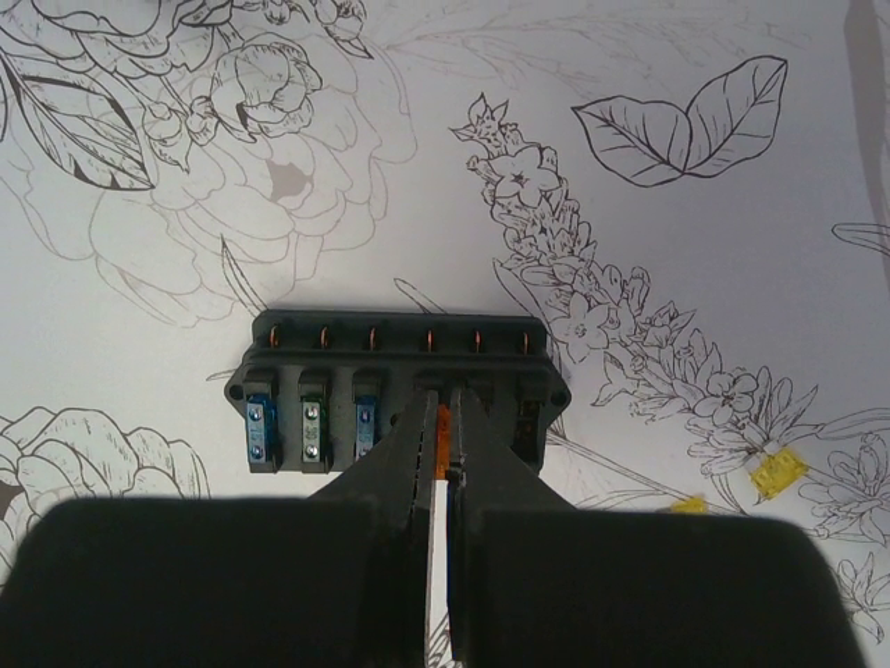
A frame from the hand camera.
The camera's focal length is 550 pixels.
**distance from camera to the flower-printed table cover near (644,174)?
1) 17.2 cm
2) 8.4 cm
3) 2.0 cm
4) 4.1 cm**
1) 17.2 cm

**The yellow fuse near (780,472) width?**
1.9 cm

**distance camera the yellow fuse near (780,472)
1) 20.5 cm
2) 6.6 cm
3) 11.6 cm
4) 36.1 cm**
1) 20.5 cm

